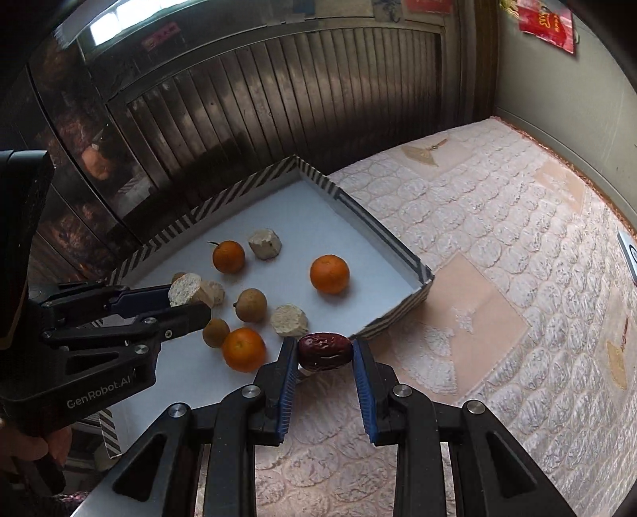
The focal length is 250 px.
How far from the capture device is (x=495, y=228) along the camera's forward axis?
0.704 ft

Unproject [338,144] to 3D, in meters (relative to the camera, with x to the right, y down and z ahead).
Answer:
(0.033, -0.256, 0.402)

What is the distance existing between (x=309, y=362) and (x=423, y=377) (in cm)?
9.8

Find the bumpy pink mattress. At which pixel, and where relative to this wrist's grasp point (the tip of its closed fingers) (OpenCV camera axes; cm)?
[497, 278], offset (16.4, -4.0, 5.6)

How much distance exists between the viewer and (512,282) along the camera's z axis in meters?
0.18

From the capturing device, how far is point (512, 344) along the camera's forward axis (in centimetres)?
15.3

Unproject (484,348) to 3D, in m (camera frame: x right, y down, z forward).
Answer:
(0.130, 0.053, 0.158)

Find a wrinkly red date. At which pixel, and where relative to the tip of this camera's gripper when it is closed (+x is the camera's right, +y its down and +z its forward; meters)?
(325, 351), offset (0.001, -0.004, -0.018)

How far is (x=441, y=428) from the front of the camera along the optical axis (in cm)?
6.2

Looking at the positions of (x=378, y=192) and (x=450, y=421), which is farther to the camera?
(x=378, y=192)

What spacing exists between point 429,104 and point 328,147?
302 mm

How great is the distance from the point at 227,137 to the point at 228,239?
0.532ft

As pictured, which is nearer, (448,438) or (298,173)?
(448,438)

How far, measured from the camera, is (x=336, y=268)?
18.9 cm

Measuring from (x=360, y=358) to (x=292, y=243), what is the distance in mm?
165

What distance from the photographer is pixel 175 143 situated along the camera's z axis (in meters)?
0.25

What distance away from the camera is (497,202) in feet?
0.76

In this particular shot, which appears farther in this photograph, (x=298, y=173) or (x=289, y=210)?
(x=298, y=173)

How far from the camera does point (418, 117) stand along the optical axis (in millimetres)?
446
